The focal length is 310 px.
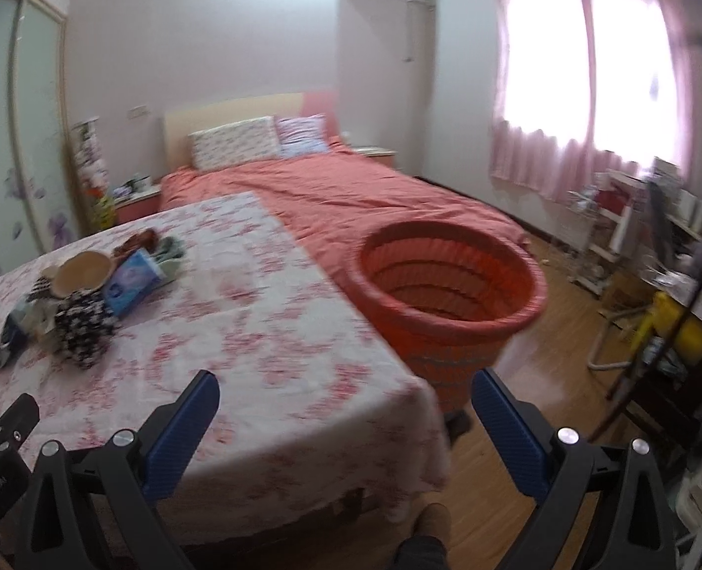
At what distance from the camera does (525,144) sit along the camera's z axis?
80.67 inches

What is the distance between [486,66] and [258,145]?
2.18 metres

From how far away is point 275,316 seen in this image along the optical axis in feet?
0.93

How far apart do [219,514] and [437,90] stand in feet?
11.59

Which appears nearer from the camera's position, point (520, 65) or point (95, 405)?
point (95, 405)

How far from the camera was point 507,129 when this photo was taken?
2137 mm

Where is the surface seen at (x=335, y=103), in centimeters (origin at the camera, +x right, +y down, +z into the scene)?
(-13.7, -166.5, 244.1)

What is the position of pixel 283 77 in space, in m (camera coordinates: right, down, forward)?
(-0.572, -1.798, 2.150)

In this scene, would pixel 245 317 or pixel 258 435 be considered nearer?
pixel 258 435

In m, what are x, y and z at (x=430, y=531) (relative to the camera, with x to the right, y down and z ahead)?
(0.208, 0.631, 0.572)

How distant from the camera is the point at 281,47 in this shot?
1983 mm

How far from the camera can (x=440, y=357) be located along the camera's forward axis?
0.32m

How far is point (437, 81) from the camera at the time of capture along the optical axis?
8.631 ft

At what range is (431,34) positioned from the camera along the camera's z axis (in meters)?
2.39

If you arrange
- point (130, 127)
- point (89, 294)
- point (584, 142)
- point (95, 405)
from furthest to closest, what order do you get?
1. point (130, 127)
2. point (584, 142)
3. point (89, 294)
4. point (95, 405)

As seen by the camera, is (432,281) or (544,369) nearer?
(432,281)

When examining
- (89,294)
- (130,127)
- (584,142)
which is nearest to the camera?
(89,294)

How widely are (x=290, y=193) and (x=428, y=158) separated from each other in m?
2.26

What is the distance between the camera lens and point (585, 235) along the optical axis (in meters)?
1.78

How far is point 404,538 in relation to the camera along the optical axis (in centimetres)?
61.2

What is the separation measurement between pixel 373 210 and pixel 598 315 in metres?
1.49

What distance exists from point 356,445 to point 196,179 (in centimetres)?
212.9

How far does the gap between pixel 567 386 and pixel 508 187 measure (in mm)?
1966
